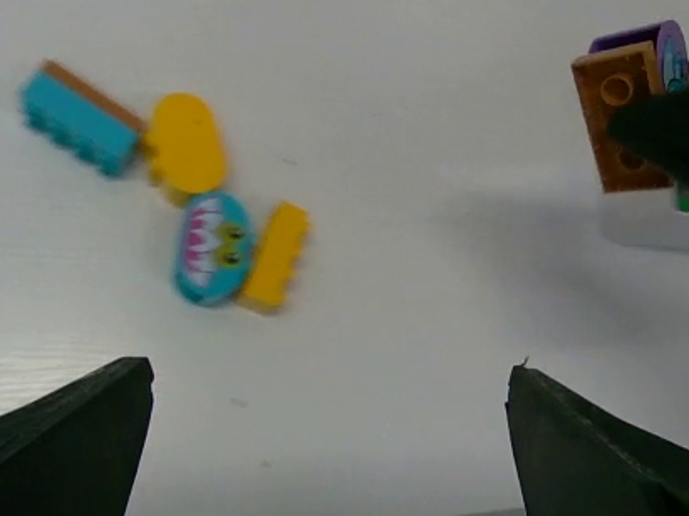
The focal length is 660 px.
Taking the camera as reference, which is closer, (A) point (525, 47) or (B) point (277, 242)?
(B) point (277, 242)

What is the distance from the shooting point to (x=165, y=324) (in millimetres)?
389

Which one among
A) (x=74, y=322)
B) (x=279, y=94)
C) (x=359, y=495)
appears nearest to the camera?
(x=74, y=322)

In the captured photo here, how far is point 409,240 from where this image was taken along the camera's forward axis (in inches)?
17.96

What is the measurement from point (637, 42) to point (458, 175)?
8.56 inches

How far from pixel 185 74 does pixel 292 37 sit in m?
0.082

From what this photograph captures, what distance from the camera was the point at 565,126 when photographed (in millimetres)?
527

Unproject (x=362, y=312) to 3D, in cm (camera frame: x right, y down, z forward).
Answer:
(1.2, 3.6, 43.2)

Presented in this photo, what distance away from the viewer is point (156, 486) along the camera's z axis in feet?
1.197

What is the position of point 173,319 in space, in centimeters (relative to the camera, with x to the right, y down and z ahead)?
(-10.2, 3.7, 39.2)

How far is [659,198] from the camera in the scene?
46.0 centimetres

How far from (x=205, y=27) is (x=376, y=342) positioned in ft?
0.778

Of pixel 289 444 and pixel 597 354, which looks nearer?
pixel 289 444

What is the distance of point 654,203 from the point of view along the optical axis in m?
0.463

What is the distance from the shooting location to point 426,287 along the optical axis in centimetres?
45.1

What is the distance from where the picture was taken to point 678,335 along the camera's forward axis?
0.513 m

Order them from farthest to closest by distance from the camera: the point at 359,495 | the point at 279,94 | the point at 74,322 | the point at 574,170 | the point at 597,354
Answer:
the point at 574,170
the point at 597,354
the point at 279,94
the point at 359,495
the point at 74,322

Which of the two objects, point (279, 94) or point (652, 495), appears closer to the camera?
point (652, 495)

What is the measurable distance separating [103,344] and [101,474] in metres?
0.272

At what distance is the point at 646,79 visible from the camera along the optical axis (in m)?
0.263

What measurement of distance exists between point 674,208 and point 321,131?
0.246 metres

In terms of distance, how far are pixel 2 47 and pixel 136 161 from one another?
0.101 meters

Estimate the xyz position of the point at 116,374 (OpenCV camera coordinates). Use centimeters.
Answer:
(-4.6, 2.3, 13.1)
